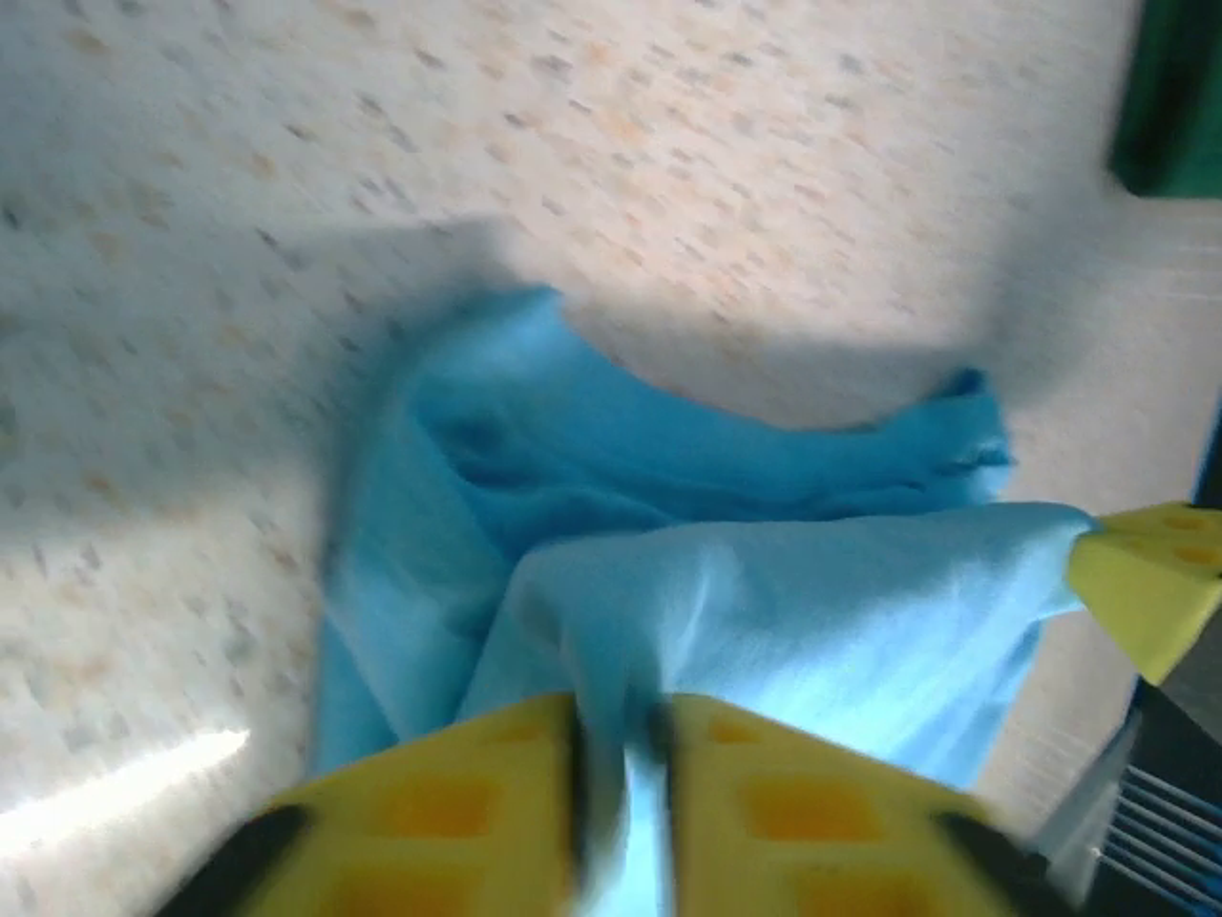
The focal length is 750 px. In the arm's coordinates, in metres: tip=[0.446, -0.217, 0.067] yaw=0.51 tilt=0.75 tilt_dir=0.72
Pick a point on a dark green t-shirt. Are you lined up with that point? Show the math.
Dark green t-shirt: at (1169, 98)
Spot straight below the gripper: (621, 730)
Offset right in the image ≈ 0.292 m
Offset up in the image ≈ 0.098 m
Image right, in the arm's axes = (cos(yaw), sin(yaw)) = (cos(0.51), sin(0.51)) = (0.873, 0.488)
Image up, in the arm's axes = (-sin(yaw), cos(yaw)) = (-0.488, 0.873)
Move = offset right × image right + offset up × image up = 0.292 × (0.873, 0.488) + 0.098 × (-0.488, 0.873) = (0.207, 0.228) m
Target = tip + move = (0.446, -0.217) + (0.207, 0.228) = (0.653, 0.011) m
Distance to move = √(0.207² + 0.228²) = 0.308 m
Lined up (within 0.02 m)? 0.308 ≥ 0.02, so no
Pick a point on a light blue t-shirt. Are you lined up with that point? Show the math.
Light blue t-shirt: at (764, 612)
Spot straight below the gripper: (621, 730)
Offset right in the image ≈ 0.044 m
Offset up in the image ≈ -0.005 m (measured parallel to the ground, though from here the point appears above the landing spot)
Image right, in the arm's axes = (cos(yaw), sin(yaw)) = (cos(0.51), sin(0.51)) = (0.873, 0.488)
Image up, in the arm's axes = (-sin(yaw), cos(yaw)) = (-0.488, 0.873)
Move = offset right × image right + offset up × image up = 0.044 × (0.873, 0.488) + (-0.005) × (-0.488, 0.873) = (0.041, 0.017) m
Target = tip + move = (0.446, -0.217) + (0.041, 0.017) = (0.487, -0.200) m
Distance to move = √(0.041² + 0.017²) = 0.044 m
Lined up (within 0.02 m)? 0.044 ≥ 0.02, so no
